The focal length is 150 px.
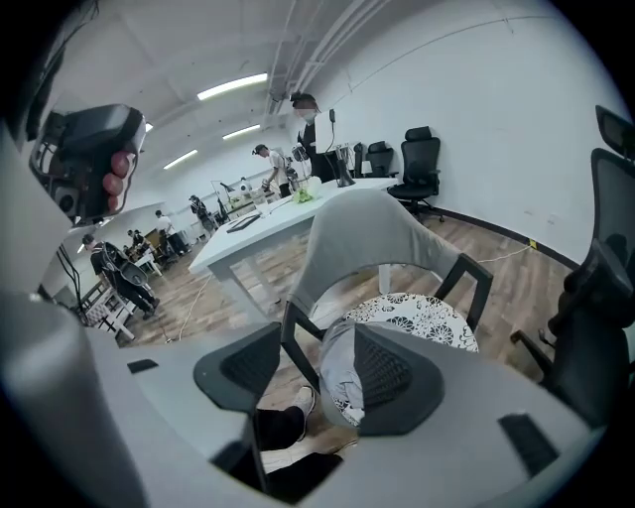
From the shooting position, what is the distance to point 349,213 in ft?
1.474

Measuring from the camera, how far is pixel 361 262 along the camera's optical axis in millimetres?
508

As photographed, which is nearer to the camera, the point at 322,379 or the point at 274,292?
the point at 322,379

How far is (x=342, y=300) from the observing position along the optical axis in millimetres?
1089

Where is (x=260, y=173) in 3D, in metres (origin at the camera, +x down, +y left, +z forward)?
(-2.564, 1.887, 4.461)

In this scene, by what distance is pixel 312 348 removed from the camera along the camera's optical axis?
2.630ft

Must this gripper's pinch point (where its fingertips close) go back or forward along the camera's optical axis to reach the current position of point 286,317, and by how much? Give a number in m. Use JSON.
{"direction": "forward", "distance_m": 0.209}

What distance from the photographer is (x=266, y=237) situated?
1.593ft

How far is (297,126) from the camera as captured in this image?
12.248ft

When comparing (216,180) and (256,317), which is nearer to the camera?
(256,317)

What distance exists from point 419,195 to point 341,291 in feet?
4.325

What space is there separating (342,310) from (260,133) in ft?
18.287

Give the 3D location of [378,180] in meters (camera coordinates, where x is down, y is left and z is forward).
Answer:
(-0.353, -0.306, 0.678)

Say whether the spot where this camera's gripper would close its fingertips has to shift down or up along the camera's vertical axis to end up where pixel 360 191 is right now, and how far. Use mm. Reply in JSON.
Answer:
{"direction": "up", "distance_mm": 237}

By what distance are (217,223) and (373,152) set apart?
465.4 centimetres

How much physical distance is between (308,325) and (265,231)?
0.321 meters

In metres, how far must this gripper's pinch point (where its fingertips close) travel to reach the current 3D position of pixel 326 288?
0.395

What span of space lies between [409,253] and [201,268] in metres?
0.689

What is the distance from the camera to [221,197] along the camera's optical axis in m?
4.193

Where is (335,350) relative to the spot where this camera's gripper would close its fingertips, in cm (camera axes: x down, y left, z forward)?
(19.8, -5.3, 22.5)

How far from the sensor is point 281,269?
1648 mm

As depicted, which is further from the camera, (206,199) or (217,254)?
(206,199)

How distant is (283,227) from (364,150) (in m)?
2.812

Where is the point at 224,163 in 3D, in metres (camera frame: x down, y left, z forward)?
(-2.745, 2.913, 3.869)

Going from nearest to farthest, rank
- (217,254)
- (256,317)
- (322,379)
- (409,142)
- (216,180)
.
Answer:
(322,379)
(217,254)
(256,317)
(409,142)
(216,180)

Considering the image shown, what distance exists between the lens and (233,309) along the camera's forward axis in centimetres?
127.6

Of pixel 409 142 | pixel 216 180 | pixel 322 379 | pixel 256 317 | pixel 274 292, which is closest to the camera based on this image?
pixel 322 379
